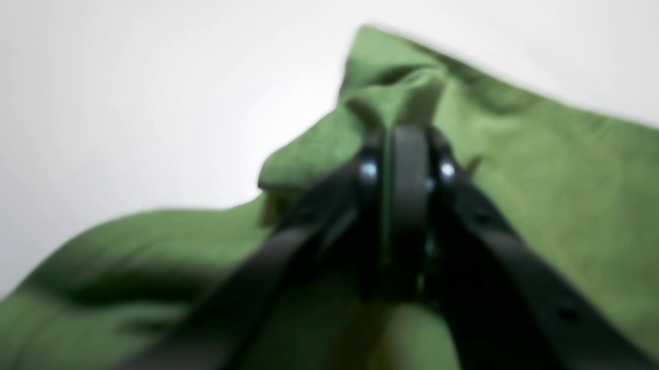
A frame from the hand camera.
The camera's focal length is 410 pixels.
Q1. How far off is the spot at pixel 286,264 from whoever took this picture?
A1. 7.4 centimeters.

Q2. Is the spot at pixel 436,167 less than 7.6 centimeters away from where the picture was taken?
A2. No.

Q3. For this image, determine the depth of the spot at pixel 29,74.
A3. 20.0 centimeters.

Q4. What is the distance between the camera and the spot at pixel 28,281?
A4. 16.4 centimeters.

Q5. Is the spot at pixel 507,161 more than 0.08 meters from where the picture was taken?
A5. Yes.

